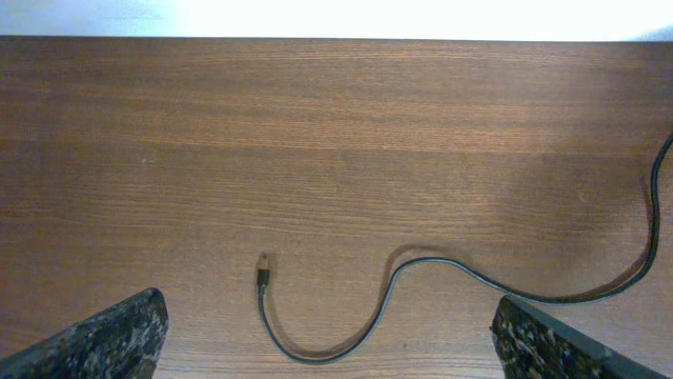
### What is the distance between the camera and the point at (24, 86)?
about 456 millimetres

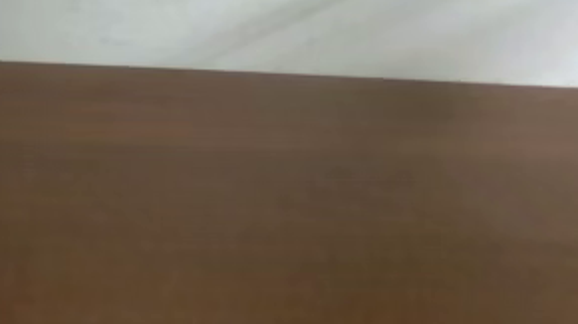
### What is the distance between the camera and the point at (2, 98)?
about 522 millimetres

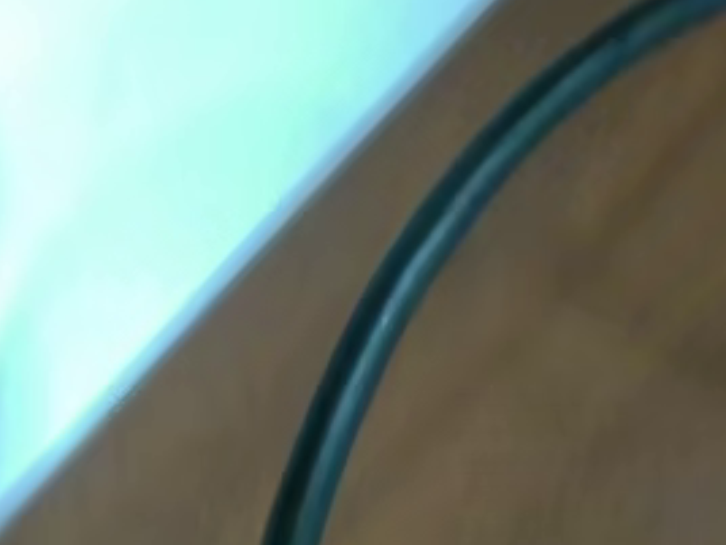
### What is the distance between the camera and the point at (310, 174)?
about 376 millimetres

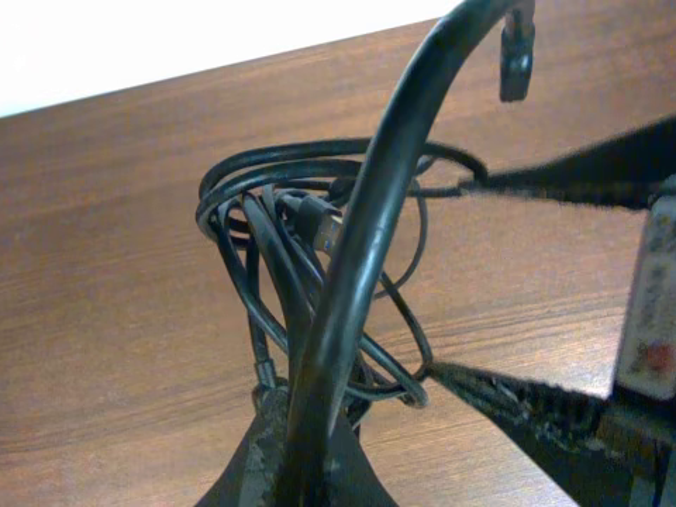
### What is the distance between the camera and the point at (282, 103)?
about 572 millimetres

